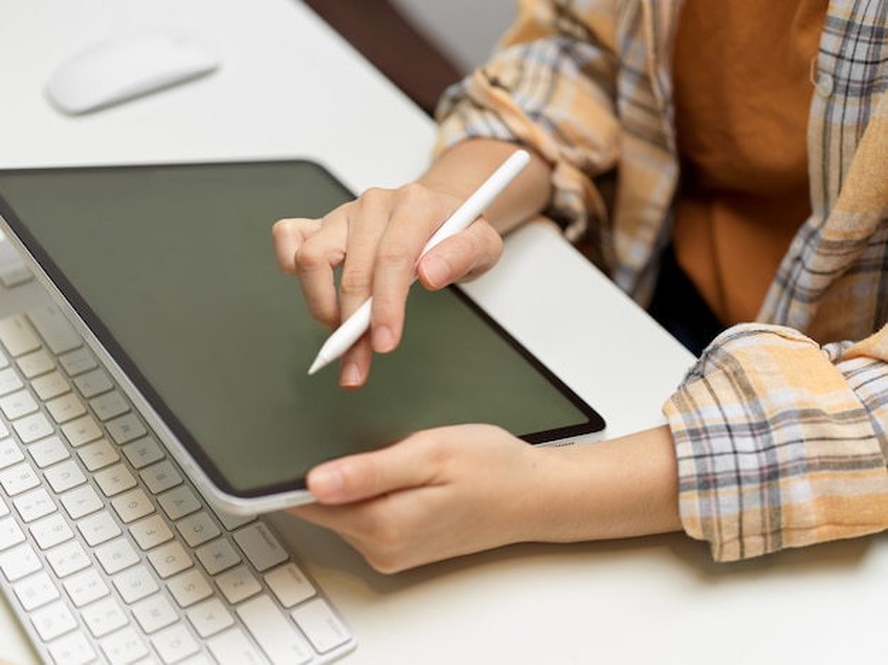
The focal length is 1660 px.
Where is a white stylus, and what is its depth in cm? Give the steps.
Position in the image: (439, 236)
Endpoints: (308, 372), (526, 153)
Size in pixels = √((526 - 308)² + (372 - 153)²) = 309 px
Physical size ≈ 15.3 cm
Distance from the camera = focal length × physical size / size in pixels = 1660 × 15.3 / 309 = 82.2 cm
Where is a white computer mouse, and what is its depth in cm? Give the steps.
Position in the image: (126, 70)
Endpoints: (47, 91), (209, 50)
Size in pixels = √((209 - 47)² + (91 - 50)²) = 167 px
Physical size ≈ 10.5 cm
Distance from the camera = focal length × physical size / size in pixels = 1660 × 10.5 / 167 = 104.4 cm
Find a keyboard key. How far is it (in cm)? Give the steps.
Position in the image: (321, 626)
Endpoints: (300, 606), (342, 644)
Size in pixels = √((342 - 300)² + (644 - 606)²) = 57 px
Physical size ≈ 2.5 cm
Distance from the camera = focal length × physical size / size in pixels = 1660 × 2.5 / 57 = 72.8 cm
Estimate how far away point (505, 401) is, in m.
0.815
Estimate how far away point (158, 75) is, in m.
1.047
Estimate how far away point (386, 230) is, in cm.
81.2
